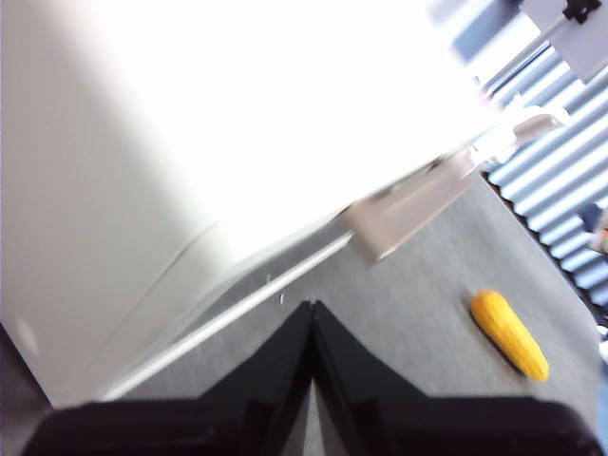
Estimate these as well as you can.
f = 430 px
Question: With the gripper opened to 0.09 m, will the yellow corn cob fit between the fingers? Return a boolean.
Answer: True

Question: Identify the one closer to the camera: the blurred white oven or the yellow corn cob.
Answer: The blurred white oven

Question: Work out how far the blurred white oven @ (191, 115) is from the yellow corn cob @ (510, 332). A rough figure will do.
Answer: Roughly 0.54 m

Question: How long is the yellow corn cob please? A rough figure will do.
Answer: Roughly 0.14 m

